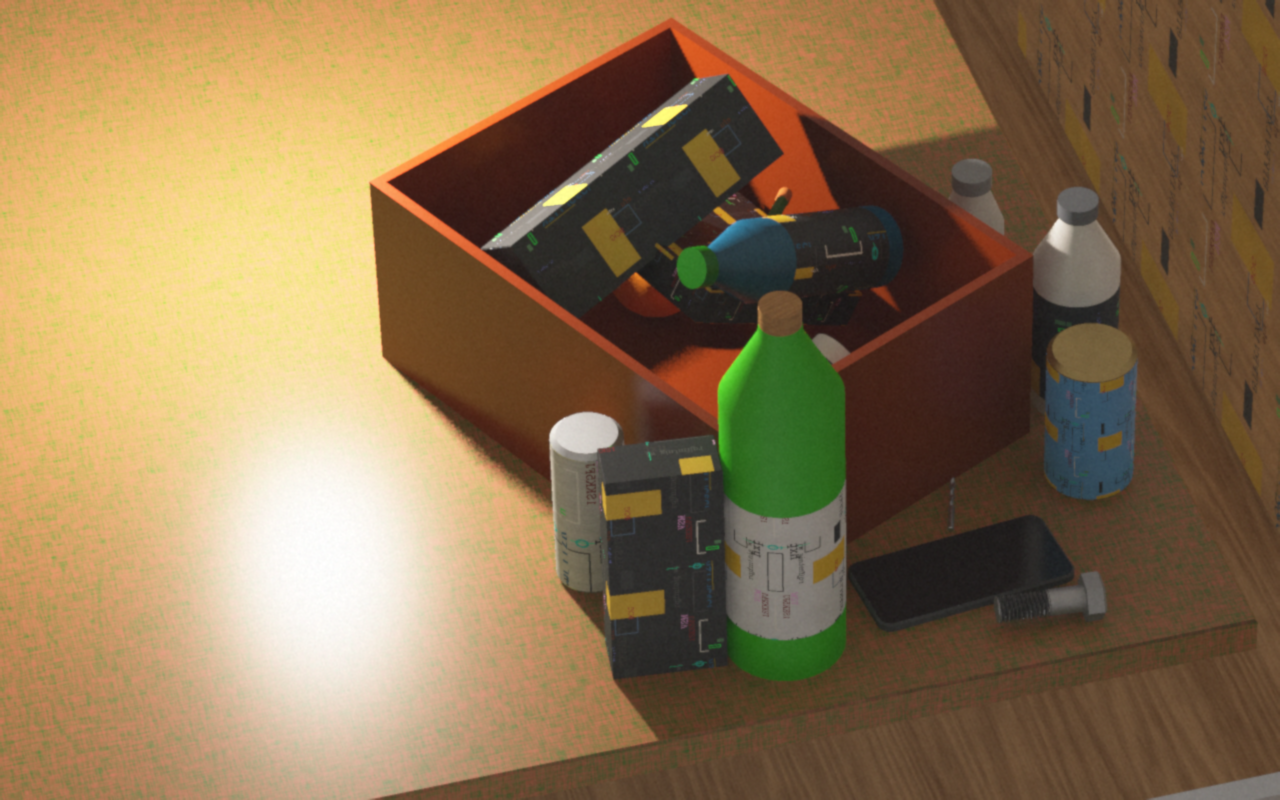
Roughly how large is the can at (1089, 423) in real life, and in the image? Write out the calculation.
True span ≈ 13.4 cm
Opposite edges: (1086, 500), (1093, 323)
Span in the image = √((1093 − 1086)² + (500 − 323)²) = 177 px
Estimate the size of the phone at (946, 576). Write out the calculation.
True span ≈ 15.4 cm
Opposite edges: (862, 600), (1059, 545)
Span in the image = √((1059 − 862)² + (600 − 545)²) = 205 px
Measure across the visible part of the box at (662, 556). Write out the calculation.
True span ≈ 8.7 cm
Opposite edges: (602, 559), (724, 554)
Span in the image = √((724 − 602)² + (559 − 554)²) = 122 px
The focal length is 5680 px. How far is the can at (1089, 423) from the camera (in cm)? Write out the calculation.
Depth = focal length × true span ÷ span in the image = 5680 × 13.4 ÷ 177 = 430.0 cm
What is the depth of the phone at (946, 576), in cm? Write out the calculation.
Depth = focal length × true span ÷ span in the image = 5680 × 15.4 ÷ 205 = 426.7 cm
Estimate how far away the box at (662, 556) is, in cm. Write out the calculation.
Depth = focal length × true span ÷ span in the image = 5680 × 8.7 ÷ 122 = 405.0 cm
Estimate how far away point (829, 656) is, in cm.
405.6
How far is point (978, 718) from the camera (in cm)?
532.6
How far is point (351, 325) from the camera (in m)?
4.37
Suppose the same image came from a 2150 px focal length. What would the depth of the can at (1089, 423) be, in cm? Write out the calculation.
Depth = focal length × true span ÷ span in the image = 2150 × 13.4 ÷ 177 = 162.8 cm
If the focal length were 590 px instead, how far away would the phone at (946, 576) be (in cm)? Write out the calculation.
Depth = focal length × true span ÷ span in the image = 590 × 15.4 ÷ 205 = 44.3 cm
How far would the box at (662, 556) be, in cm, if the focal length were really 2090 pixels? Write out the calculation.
Depth = focal length × true span ÷ span in the image = 2090 × 8.7 ÷ 122 = 149.0 cm
